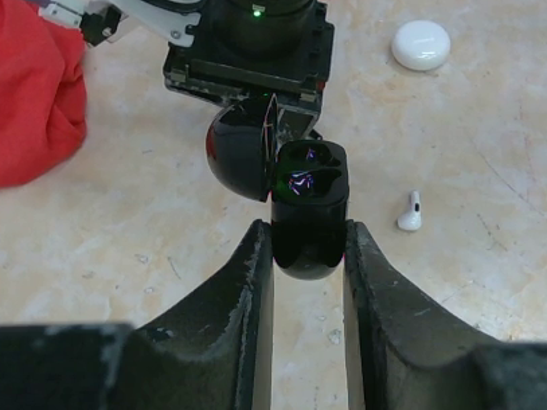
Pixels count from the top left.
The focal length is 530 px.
What's the depth to pixel (351, 160)? 15.7 in
Work out how far pixel (12, 6) is from the camera's viewpoint. 17.3 in
Depth reading at pixel (254, 4)? 10.8 in
What's the distance between pixel (339, 203) and pixel (12, 6)? 16.6 in
How far away does pixel (339, 203) sit from the point where this was shot? 5.1 in
From where this photo was taken, how far away is pixel (35, 30)? 17.0 in
Estimate the distance between the camera and pixel (419, 194). 14.9 in
For this image, determine the depth of pixel (211, 57). 12.1 in
